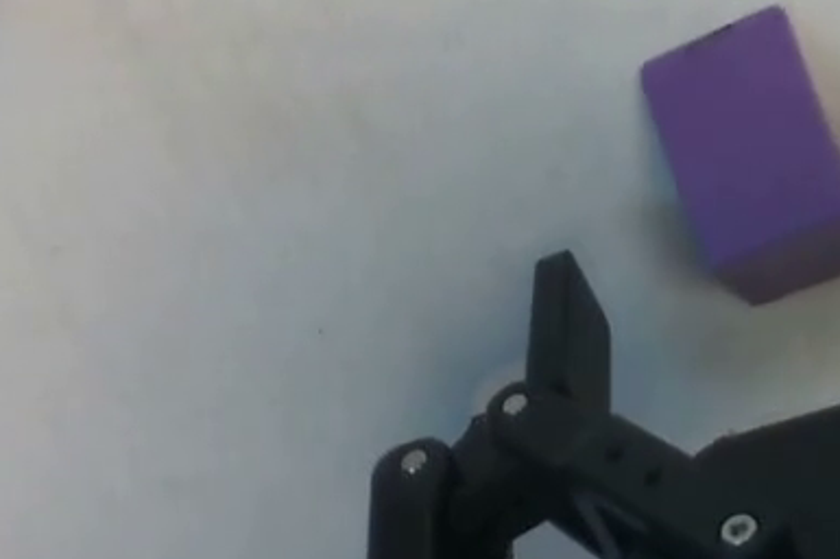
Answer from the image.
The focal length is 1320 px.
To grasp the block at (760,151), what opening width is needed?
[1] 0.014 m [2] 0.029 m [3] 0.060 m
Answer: [2] 0.029 m
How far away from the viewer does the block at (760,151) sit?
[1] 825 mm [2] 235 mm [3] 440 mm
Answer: [2] 235 mm
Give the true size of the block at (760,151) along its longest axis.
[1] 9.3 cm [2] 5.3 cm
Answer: [2] 5.3 cm
